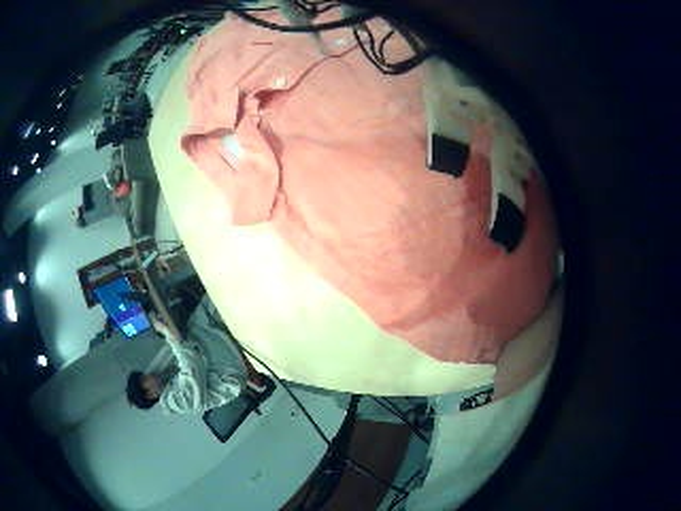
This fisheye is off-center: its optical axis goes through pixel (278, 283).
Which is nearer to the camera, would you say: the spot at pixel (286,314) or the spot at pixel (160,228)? the spot at pixel (286,314)
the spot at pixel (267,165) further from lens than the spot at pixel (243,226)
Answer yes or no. no
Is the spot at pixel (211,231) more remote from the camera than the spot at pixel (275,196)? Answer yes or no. yes
